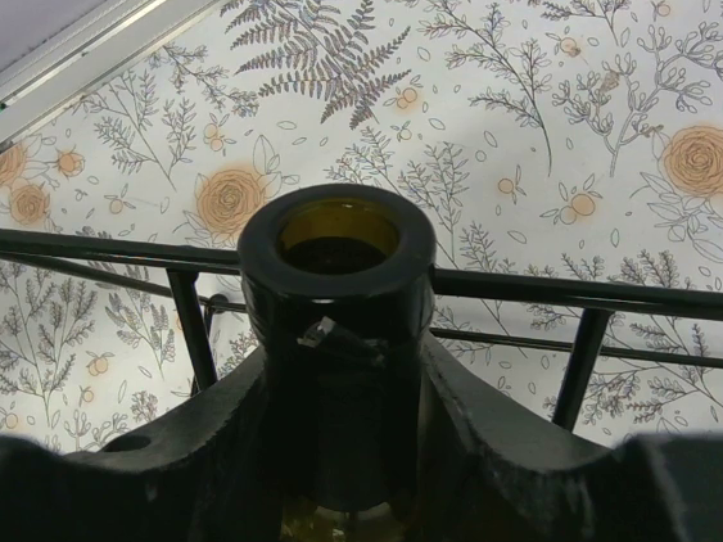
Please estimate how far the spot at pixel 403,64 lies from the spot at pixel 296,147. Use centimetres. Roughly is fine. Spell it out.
Eight centimetres
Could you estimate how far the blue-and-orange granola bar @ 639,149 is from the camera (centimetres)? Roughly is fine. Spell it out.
Blue-and-orange granola bar not found
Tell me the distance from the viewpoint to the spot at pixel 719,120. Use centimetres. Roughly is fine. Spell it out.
Thirty centimetres
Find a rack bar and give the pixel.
641,303
